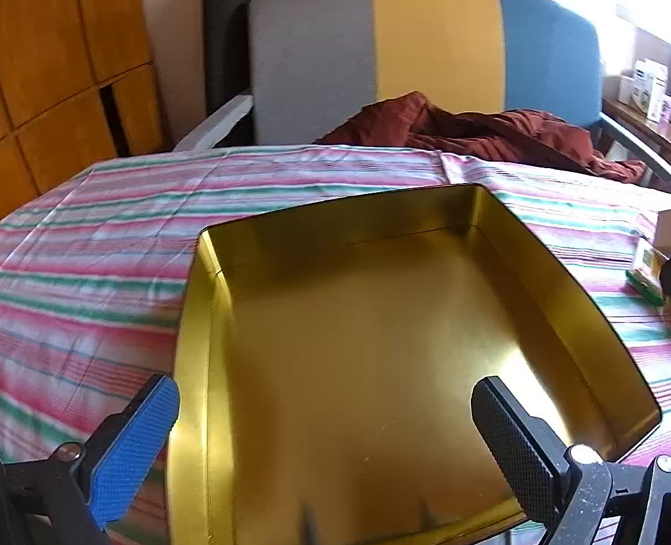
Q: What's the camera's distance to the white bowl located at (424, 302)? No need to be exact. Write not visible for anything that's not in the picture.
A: not visible
Q: Give the pixel coordinates of a dark red cloth. Write not visible for anything that's not in the picture.
A: (487, 125)
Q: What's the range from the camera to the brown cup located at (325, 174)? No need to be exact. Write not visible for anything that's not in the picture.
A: not visible
Q: Give a pixel on the empty gold tin tray, and its distance along the optical axis in millimetres. Write not visible for anything that's not in the picture.
A: (603, 327), 189 mm
